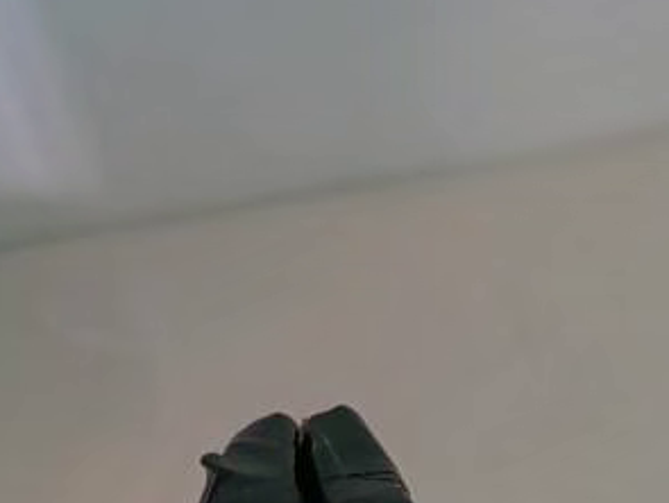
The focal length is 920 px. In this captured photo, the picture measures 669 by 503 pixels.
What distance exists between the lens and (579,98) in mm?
1040

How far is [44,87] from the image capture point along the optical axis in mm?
1081

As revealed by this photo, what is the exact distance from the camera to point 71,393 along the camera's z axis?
2.773 feet

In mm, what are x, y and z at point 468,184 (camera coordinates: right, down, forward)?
(139, -70, 1033)

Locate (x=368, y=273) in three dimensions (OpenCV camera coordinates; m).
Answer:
(0.030, 0.022, 0.908)

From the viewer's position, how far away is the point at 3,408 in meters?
0.848

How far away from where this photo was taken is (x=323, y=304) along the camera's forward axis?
878 mm

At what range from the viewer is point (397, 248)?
94.1cm

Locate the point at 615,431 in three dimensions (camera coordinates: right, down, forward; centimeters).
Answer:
(19.3, 12.7, 66.7)

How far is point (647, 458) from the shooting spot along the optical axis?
64.0cm

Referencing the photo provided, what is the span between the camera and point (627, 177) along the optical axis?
38.07 inches

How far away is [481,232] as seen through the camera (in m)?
0.934
